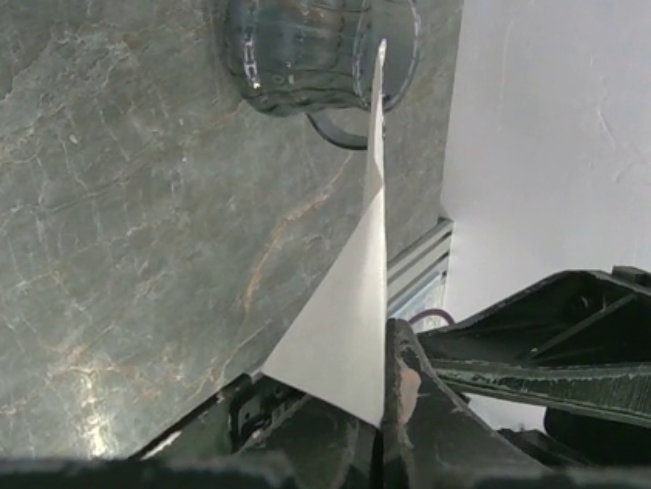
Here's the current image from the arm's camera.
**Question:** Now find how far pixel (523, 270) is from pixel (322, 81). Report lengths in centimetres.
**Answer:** 48.2 cm

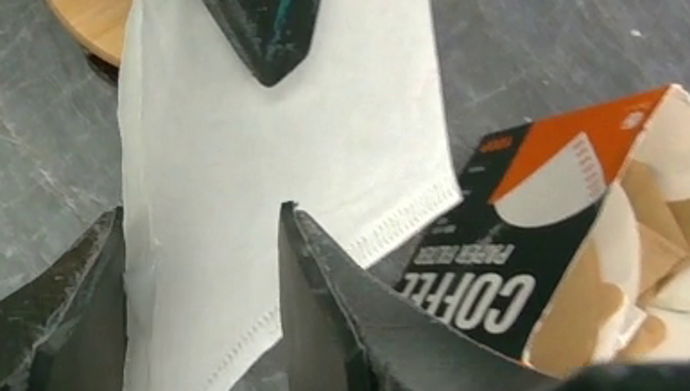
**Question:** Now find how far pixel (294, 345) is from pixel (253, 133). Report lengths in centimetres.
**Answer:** 5.5 cm

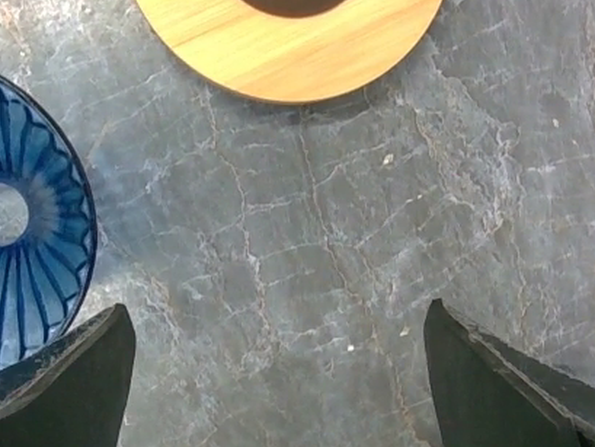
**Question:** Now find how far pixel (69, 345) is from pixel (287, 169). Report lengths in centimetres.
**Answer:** 15.3 cm

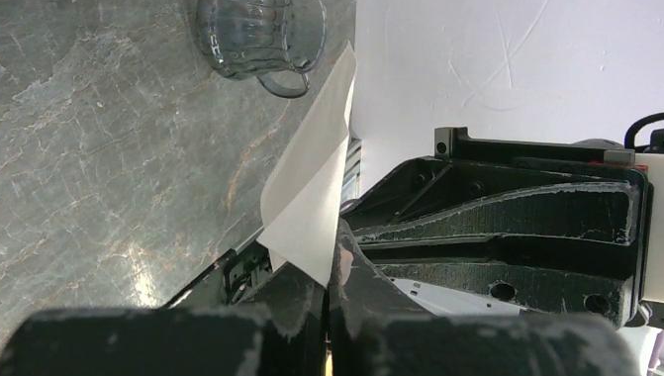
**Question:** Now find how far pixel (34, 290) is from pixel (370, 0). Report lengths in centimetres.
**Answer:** 59.8 cm

